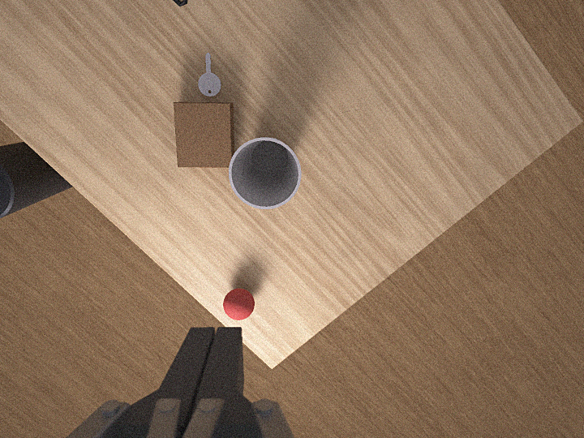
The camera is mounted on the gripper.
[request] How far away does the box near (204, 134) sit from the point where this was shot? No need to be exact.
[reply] Around 51 centimetres
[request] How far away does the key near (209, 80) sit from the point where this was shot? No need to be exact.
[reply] Around 51 centimetres
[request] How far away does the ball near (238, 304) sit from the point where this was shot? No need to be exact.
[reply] Around 56 centimetres
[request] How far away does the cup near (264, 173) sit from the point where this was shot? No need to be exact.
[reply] Around 54 centimetres
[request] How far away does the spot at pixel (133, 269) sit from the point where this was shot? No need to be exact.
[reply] Around 160 centimetres
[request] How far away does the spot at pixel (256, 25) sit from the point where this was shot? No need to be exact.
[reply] Around 50 centimetres
